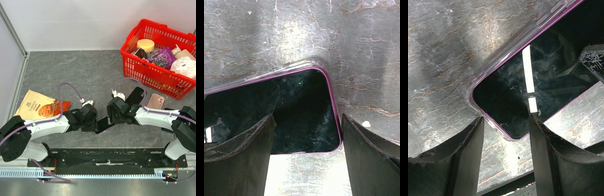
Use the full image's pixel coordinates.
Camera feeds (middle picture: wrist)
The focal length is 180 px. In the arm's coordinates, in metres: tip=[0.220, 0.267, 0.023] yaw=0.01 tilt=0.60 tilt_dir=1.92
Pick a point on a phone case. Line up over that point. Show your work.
Phone case: pixel (256, 79)
Going straight down, the gripper lands at: (309, 114)
Gap right in the picture ~ -0.051 m
Gap up in the picture ~ 0.031 m
Picture right, in the arm's axes = (cos(yaw), sin(yaw)) = (cos(0.01), sin(0.01)) = (1.000, 0.010)
Picture up, in the arm's axes = (-sin(yaw), cos(yaw)) = (-0.010, 1.000)
Move = gap right * picture right + gap up * picture up = -0.051 * (1.000, 0.010) + 0.031 * (-0.010, 1.000) = (-0.051, 0.030) m
Goal = tip + move = (0.220, 0.267) + (-0.051, 0.030) = (0.169, 0.297) m
Length of the move = sqrt((-0.051)**2 + 0.030**2) = 0.059 m
Already lined up (within 0.02 m)? 0.059 >= 0.02, so no
